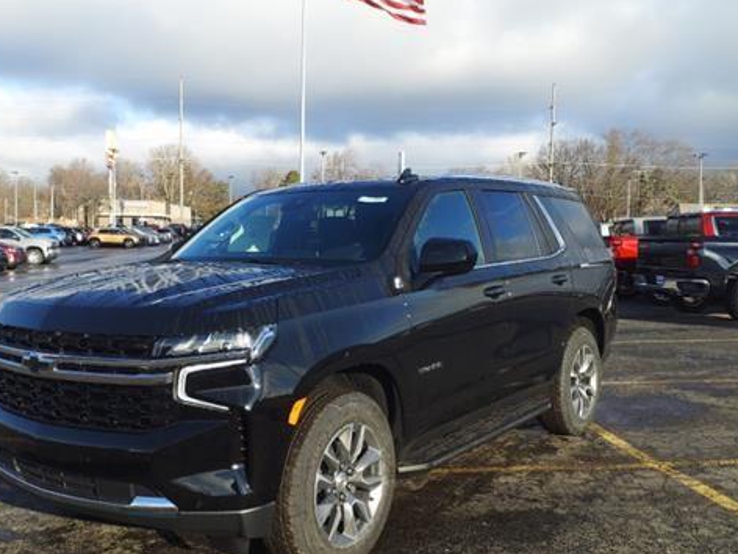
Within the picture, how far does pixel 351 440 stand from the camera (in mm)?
3412

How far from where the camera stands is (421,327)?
3.83 meters

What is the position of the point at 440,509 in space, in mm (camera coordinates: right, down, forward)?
(400, 1313, 4207)

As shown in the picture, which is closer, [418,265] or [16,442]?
[16,442]

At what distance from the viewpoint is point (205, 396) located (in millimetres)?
2890

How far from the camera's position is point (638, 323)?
1217 centimetres

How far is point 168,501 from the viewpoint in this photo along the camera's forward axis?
9.44 ft

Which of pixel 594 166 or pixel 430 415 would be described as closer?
pixel 430 415

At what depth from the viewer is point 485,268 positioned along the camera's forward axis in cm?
451

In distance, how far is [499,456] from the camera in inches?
206

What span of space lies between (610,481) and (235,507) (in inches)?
109

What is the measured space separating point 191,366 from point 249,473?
49cm

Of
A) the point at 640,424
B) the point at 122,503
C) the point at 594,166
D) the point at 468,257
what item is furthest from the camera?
the point at 594,166

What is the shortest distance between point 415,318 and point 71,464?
1759 mm

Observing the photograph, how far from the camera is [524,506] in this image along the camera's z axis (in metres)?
4.27

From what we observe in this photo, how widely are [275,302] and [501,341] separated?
1851 millimetres

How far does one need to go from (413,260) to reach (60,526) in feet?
7.90

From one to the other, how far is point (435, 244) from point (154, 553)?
211 centimetres

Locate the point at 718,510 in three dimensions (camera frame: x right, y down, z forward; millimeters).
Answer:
(1942, 1303, 4230)

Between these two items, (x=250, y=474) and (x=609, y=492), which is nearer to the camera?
(x=250, y=474)

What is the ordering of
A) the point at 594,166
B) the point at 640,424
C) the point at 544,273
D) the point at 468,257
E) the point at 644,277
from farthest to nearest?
the point at 594,166 > the point at 644,277 > the point at 640,424 > the point at 544,273 > the point at 468,257

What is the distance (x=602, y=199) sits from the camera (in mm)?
75349

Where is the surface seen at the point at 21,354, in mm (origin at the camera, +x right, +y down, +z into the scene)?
(-1550, 345, 3234)
